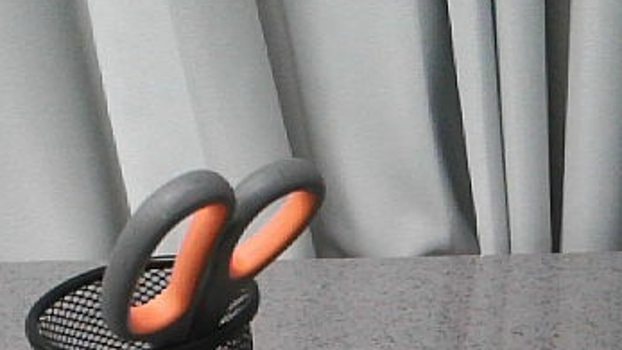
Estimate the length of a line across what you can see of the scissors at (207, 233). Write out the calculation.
True size ≈ 7.2 cm
Endpoints: (118, 334), (271, 163)
Apparent size = sqrt((271 - 118)^2 + (334 - 163)^2) = 229 px
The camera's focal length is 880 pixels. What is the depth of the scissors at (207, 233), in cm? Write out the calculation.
Depth = focal length * true size / apparent size = 880 * 7.2 / 229 = 27.7 cm
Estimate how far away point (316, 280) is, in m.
0.57
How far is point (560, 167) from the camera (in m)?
0.59
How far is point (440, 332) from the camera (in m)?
0.49
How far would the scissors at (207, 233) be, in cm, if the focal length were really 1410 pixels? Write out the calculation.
Depth = focal length * true size / apparent size = 1410 * 7.2 / 229 = 44.3 cm
